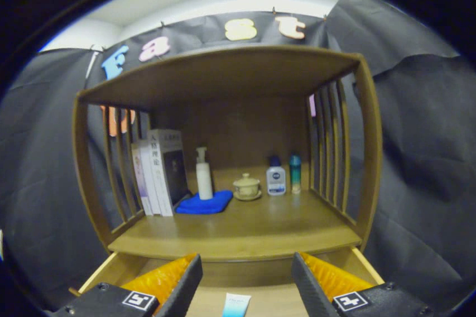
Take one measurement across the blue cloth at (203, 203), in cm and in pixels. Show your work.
Physical size: about 15.1 cm
Opposite edges: (178, 206), (229, 200)
Apparent size = sqrt((229 - 178)^2 + (206 - 200)^2) = 51 px
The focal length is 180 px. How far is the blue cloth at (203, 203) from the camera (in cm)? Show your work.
Distance from the camera = focal length * physical size / apparent size = 180 * 15.1 / 51 = 53.3 cm
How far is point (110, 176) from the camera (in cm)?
33.8
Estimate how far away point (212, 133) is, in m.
0.57
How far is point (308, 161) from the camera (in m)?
0.59
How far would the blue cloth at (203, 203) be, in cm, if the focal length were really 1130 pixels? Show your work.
Distance from the camera = focal length * physical size / apparent size = 1130 * 15.1 / 51 = 334.6 cm
